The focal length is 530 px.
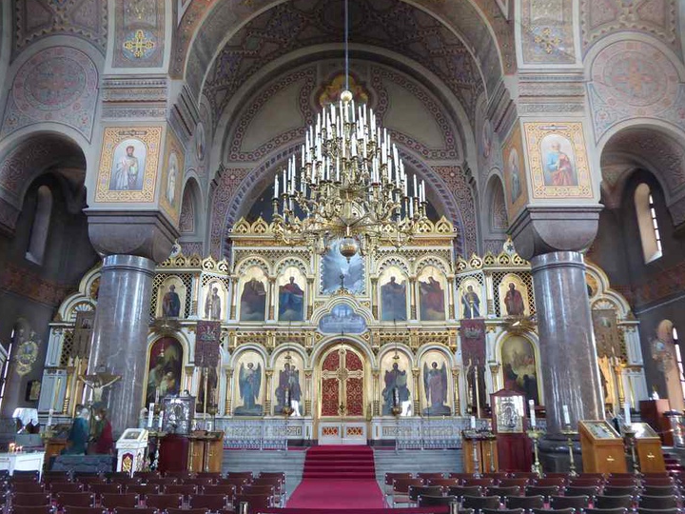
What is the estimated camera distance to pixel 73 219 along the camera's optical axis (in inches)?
747

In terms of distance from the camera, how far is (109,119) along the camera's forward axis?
13.4 meters

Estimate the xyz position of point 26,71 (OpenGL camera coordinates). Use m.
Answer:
(-8.47, 4.96, -14.06)

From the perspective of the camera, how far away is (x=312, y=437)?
17.0 metres

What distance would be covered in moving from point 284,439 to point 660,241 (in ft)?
43.9

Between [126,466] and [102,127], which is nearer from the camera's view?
[126,466]

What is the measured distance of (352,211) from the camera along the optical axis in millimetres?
10422

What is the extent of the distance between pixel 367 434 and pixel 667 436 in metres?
8.61

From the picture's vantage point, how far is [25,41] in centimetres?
1425

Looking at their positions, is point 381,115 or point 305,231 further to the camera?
point 381,115

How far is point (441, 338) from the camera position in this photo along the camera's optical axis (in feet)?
58.7

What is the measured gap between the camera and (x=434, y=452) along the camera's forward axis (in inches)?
593

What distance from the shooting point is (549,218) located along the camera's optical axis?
1271 cm

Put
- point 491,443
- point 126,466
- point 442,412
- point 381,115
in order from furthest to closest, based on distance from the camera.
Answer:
point 381,115
point 442,412
point 491,443
point 126,466

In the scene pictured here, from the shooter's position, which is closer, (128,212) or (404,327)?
(128,212)

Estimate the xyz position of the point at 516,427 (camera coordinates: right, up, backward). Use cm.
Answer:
(407, -400, -1260)

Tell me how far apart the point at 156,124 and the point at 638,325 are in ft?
52.5

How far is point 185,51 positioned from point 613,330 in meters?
15.2

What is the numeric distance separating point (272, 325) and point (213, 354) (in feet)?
7.13

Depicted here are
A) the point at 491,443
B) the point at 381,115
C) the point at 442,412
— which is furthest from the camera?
the point at 381,115

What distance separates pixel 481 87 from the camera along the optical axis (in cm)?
1750

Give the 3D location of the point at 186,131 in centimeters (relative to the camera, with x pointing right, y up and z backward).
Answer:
(-443, 356, -1503)

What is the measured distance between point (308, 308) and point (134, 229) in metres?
7.27
